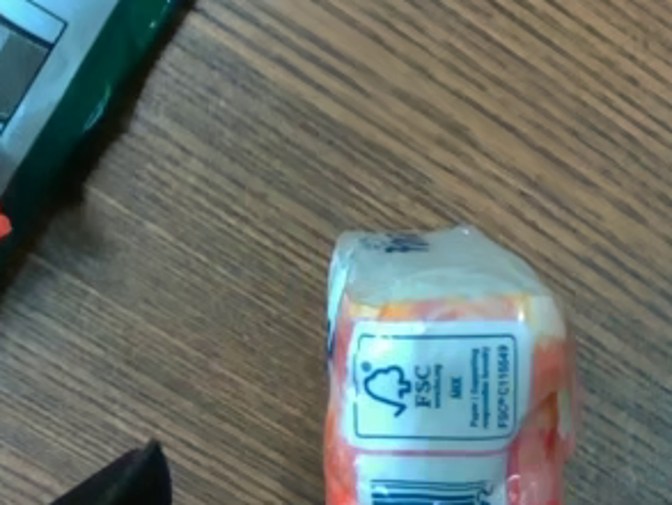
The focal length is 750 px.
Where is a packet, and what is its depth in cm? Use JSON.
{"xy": [452, 379], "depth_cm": 7.4}
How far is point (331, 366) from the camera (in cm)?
7.9
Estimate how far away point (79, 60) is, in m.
0.114
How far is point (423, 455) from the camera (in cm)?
7.5
